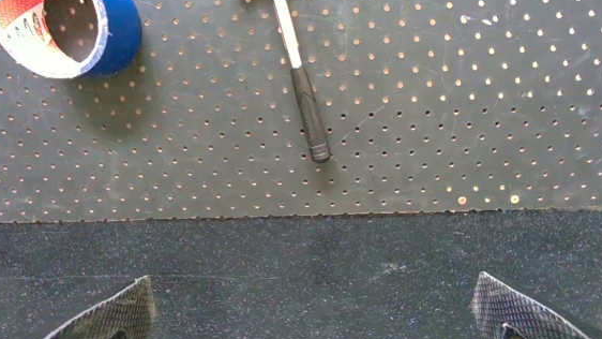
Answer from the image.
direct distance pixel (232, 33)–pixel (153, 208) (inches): 7.9
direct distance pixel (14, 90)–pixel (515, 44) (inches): 18.0
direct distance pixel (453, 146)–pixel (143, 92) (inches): 11.6
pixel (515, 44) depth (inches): 11.3
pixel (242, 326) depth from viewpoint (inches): 10.3
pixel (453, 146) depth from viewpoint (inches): 12.8
